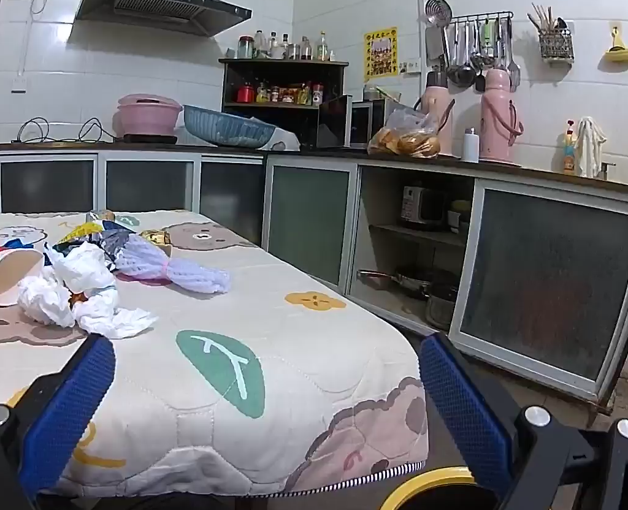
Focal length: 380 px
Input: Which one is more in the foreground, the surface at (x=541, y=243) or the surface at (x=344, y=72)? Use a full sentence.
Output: In the depth comparison of the surface at (x=541, y=243) and the surface at (x=344, y=72), the closer one is the surface at (x=541, y=243).
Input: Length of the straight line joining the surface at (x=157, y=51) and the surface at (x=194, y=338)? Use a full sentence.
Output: The straight-line distance between the surface at (x=157, y=51) and the surface at (x=194, y=338) is 223.7 centimetres.
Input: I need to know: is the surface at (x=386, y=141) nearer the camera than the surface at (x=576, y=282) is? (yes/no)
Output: no
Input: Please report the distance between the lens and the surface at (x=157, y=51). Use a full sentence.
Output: The surface at (x=157, y=51) has a depth from the camera of 190.8 centimetres.
